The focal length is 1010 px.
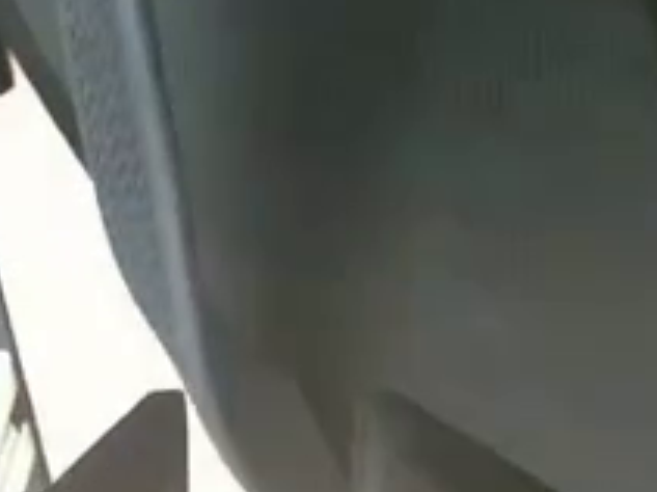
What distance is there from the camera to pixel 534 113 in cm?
13.9

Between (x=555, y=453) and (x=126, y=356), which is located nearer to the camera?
(x=555, y=453)

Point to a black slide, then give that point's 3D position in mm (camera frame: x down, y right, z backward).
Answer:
[509, 151], at (-13, 24, -142)

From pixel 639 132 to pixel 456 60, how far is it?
0.083 ft

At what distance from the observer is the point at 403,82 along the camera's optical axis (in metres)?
0.137

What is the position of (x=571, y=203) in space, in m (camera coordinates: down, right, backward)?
(-0.006, 0.032, -0.143)

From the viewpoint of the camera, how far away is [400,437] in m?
0.094

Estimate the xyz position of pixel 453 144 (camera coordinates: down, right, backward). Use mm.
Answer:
(-14, 16, -142)

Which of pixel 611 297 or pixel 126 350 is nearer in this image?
pixel 611 297

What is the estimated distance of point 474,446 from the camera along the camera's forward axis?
3.66 inches

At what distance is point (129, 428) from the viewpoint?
0.093 m

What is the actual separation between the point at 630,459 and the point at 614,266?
28 millimetres

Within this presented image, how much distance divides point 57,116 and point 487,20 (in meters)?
0.086

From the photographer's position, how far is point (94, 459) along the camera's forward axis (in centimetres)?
8.4

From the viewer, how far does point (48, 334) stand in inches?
8.33

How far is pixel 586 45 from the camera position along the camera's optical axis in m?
0.135

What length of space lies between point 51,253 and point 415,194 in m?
0.092
